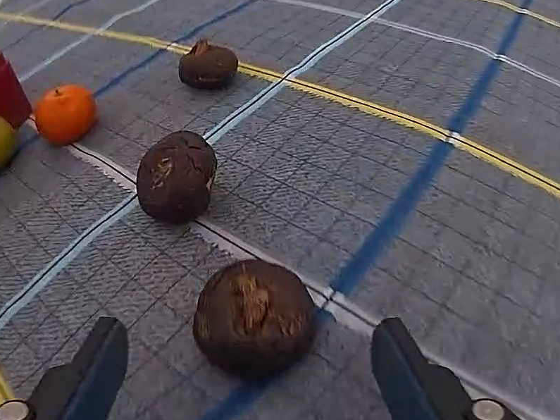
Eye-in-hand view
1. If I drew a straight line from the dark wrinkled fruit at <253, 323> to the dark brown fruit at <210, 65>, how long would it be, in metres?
Approximately 0.167 m.
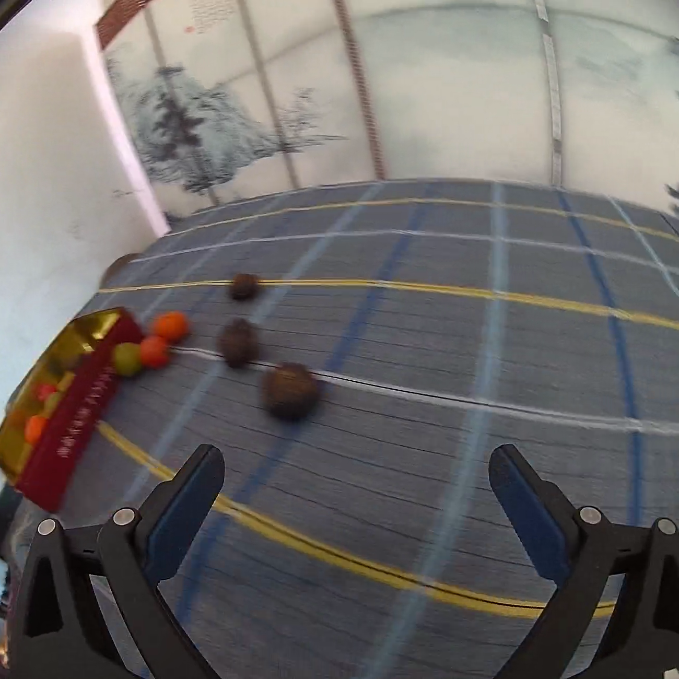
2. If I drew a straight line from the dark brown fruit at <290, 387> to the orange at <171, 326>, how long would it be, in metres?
Approximately 0.173 m.
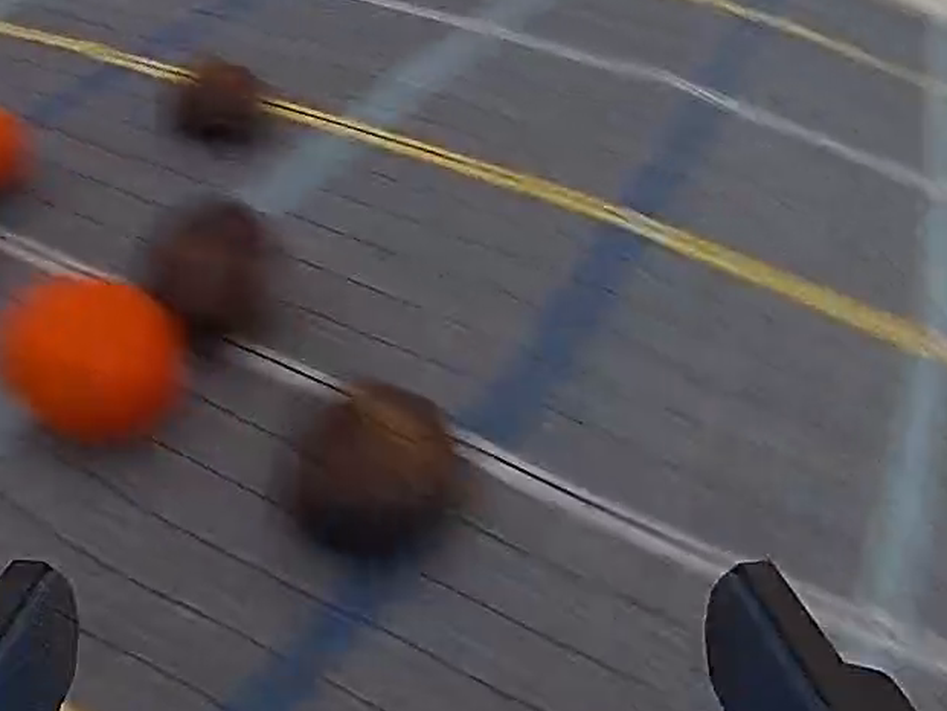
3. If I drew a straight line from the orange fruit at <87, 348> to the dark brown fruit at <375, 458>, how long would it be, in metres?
Approximately 0.069 m.
